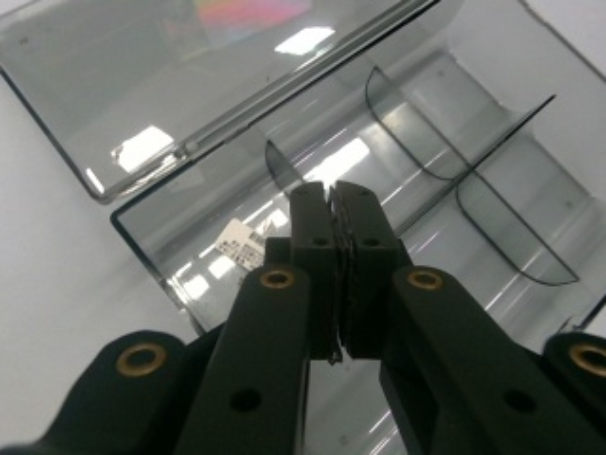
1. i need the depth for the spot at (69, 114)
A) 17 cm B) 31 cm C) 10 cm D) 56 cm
A
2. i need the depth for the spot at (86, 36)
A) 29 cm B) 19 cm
B
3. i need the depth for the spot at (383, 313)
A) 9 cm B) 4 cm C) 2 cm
A
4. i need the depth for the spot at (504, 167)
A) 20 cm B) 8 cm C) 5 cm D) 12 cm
A
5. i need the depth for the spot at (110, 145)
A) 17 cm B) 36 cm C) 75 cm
A
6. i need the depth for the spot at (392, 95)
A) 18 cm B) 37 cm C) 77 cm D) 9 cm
A
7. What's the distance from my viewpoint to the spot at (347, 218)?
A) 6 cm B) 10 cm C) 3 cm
B
